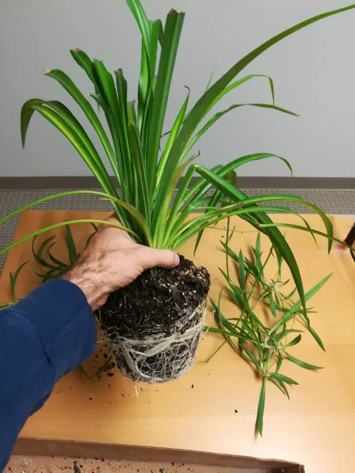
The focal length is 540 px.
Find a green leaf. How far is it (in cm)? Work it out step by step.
Pixel: (163, 90)
Endpoints: (155, 217), (173, 10)
Apparent span = sqrt((173 - 155)^2 + (217 - 10)^2) = 208 px
Physical span: about 26.0 cm
Distance from the camera = focal length * physical span / apparent span = 540 * 26.0 / 208 = 67.5 cm
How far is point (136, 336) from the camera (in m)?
0.800
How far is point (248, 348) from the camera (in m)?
0.991
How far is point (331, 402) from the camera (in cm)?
93.0
